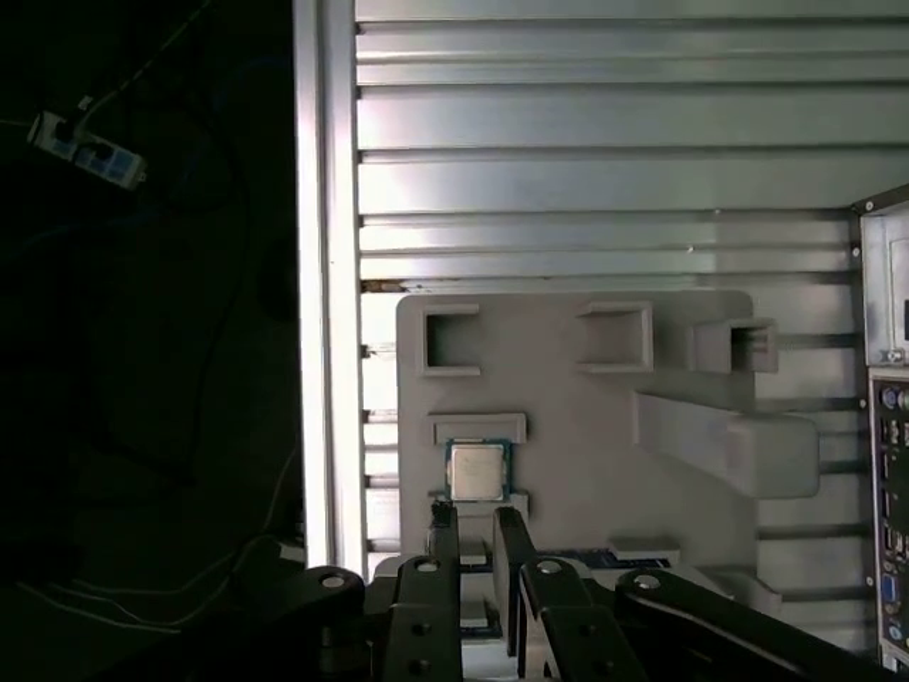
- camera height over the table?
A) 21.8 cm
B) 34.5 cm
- B
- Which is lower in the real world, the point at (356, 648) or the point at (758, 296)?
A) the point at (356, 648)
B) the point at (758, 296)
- B
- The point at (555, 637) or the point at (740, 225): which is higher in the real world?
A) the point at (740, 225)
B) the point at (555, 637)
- B
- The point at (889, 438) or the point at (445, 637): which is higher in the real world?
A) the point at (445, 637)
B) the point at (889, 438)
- A
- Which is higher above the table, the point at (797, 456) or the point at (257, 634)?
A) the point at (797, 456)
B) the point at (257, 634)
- B
